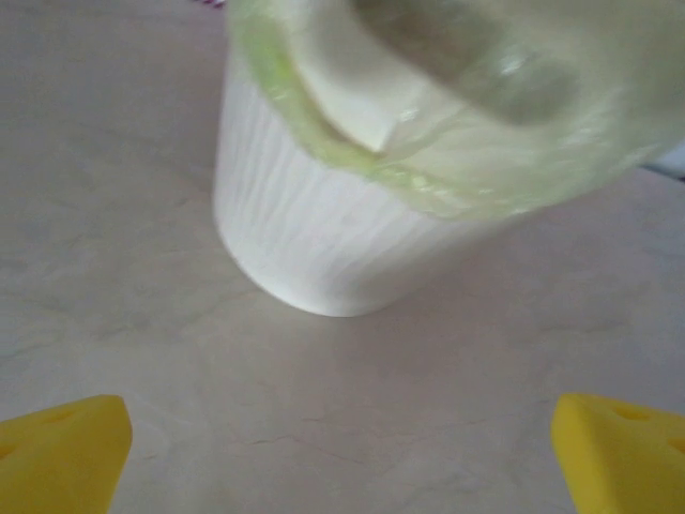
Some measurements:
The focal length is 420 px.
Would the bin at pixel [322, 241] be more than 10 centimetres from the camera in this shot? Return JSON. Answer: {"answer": true}
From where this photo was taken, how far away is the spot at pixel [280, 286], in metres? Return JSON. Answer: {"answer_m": 0.338}
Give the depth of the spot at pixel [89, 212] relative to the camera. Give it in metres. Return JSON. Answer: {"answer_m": 0.331}
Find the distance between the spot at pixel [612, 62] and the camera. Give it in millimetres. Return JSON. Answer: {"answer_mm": 126}
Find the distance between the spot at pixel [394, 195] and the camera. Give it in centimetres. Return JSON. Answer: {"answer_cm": 18.8}
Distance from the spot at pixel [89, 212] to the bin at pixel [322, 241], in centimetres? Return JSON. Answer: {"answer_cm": 20.1}
